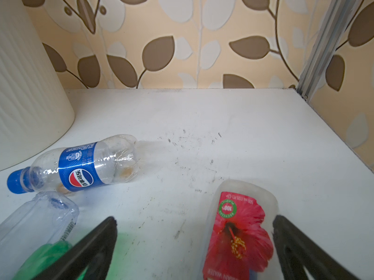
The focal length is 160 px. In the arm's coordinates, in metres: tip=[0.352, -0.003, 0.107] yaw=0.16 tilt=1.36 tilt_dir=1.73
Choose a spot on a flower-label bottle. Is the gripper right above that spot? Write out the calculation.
Flower-label bottle: at (239, 232)
Going straight down, the gripper lands at: (193, 272)
Gap right in the image ~ 0.036 m
Gap up in the image ~ 0.008 m
Image right, in the arm's axes = (cos(yaw), sin(yaw)) = (cos(0.16), sin(0.16)) = (0.987, 0.159)
Image up, in the arm's axes = (-sin(yaw), cos(yaw)) = (-0.159, 0.987)
Move = gap right * image right + gap up * image up = 0.036 * (0.987, 0.159) + 0.008 * (-0.159, 0.987) = (0.034, 0.014) m
Target = tip + move = (0.352, -0.003) + (0.034, 0.014) = (0.386, 0.011) m
Length of the move = sqrt(0.034**2 + 0.014**2) = 0.037 m
Lined up (within 0.02 m)? 0.037 >= 0.02, so no
